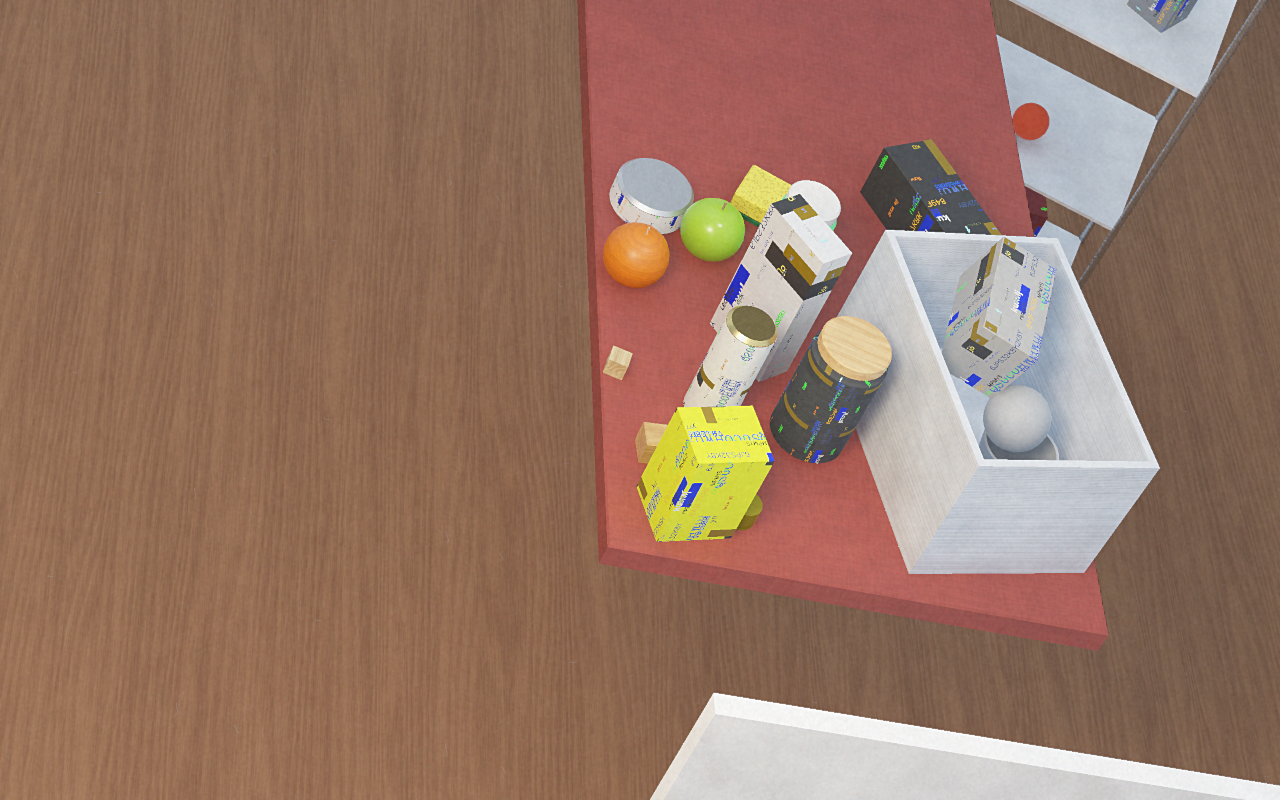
the jar at (831, 389) to the point at (1227, 301) dist: 2.08 metres
the can at (733, 359) to the point at (678, 468) dist: 0.15 metres
the ball at (1017, 418) to the box at (786, 276) dist: 0.27 metres
the point at (854, 561) to the point at (1036, 183) dist: 1.60 metres
